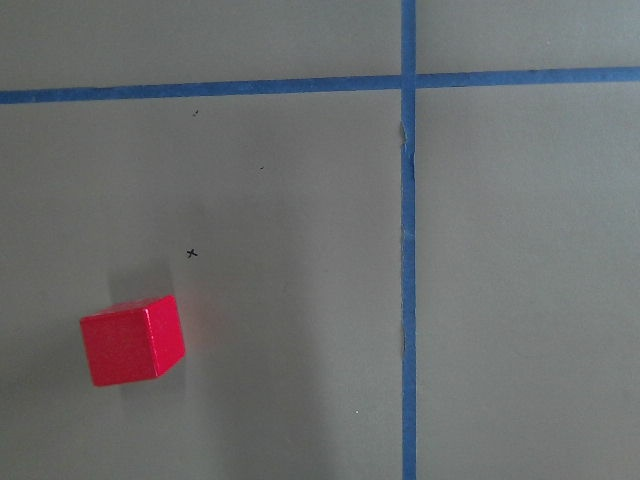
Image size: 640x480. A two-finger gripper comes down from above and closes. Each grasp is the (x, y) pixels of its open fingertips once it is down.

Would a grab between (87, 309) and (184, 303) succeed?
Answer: Yes

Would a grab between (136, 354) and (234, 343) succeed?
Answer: No

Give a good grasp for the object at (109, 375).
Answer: [[124, 288], [155, 381]]

